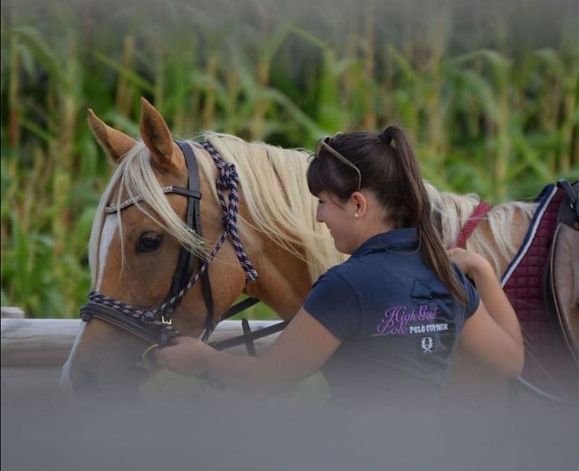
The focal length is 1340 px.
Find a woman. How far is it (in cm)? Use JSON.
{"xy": [376, 292], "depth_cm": 235.7}
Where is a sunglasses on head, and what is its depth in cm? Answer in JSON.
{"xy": [338, 156], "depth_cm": 249.2}
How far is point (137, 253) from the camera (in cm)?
285.8
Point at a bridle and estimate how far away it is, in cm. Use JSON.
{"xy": [185, 267], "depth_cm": 287.9}
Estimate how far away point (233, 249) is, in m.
2.93
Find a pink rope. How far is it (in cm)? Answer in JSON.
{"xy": [471, 224], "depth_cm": 295.5}
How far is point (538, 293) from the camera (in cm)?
283.4
